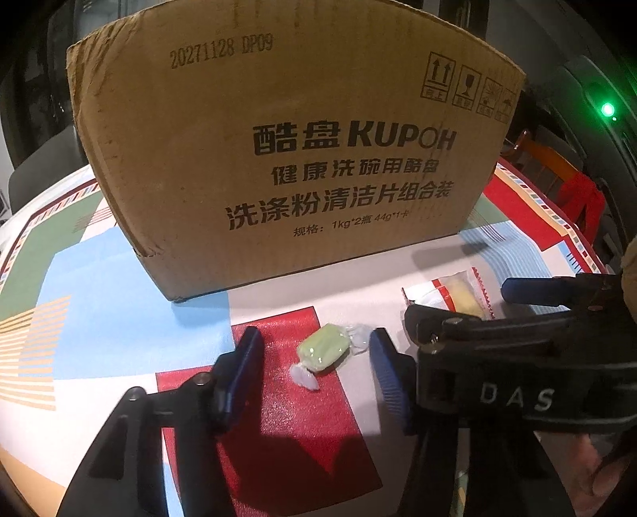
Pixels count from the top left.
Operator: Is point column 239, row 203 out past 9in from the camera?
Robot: no
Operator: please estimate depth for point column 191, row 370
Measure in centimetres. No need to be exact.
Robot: ~11cm
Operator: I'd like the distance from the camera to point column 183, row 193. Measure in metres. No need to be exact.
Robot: ~0.08m
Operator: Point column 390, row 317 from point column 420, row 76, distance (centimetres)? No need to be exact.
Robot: ~12cm
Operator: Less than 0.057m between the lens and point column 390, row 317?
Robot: no
